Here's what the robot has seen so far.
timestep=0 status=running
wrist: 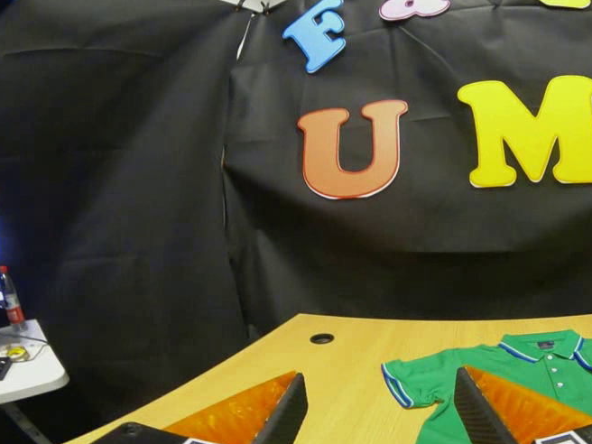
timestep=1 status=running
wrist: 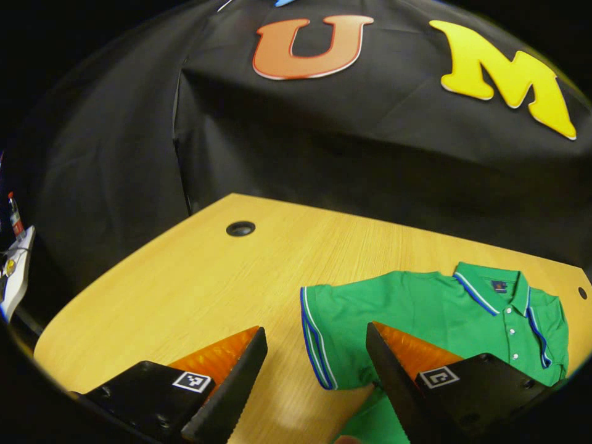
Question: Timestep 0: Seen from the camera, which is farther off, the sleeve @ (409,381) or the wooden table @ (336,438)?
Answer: the sleeve

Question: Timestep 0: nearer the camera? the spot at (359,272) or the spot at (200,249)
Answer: the spot at (359,272)

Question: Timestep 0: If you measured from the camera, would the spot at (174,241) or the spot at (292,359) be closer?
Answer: the spot at (292,359)

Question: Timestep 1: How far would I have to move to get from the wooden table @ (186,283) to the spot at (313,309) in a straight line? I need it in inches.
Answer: 7.1 inches

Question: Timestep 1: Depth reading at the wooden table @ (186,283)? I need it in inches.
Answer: 9.4 inches

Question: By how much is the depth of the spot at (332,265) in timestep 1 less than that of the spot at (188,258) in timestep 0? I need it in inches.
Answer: 21.0 inches

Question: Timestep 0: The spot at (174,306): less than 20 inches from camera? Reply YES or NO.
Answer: NO

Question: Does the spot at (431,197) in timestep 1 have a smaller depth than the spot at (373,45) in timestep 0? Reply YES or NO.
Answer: YES

